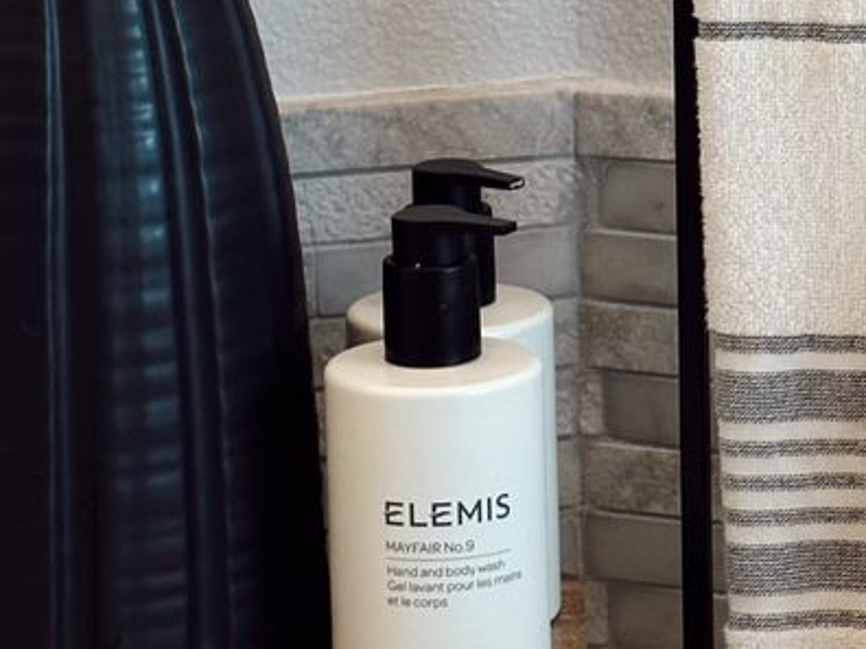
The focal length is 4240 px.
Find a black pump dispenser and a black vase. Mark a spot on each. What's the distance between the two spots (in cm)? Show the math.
Black pump dispenser: pixel (436, 285), depth ≈ 124.0 cm
Black vase: pixel (62, 208), depth ≈ 123.1 cm
Difference across the image ≈ 11.1 cm
Depth difference = 124.0 - 123.1 = 0.9 cm
Total distance = √(difference across the image² + depth difference²) = √(11.1² + 0.9²) = 11.1 cm
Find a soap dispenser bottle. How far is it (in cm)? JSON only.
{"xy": [436, 488], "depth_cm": 123.7}
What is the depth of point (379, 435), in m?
1.24
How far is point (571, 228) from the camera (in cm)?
142.0
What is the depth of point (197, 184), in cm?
125.0
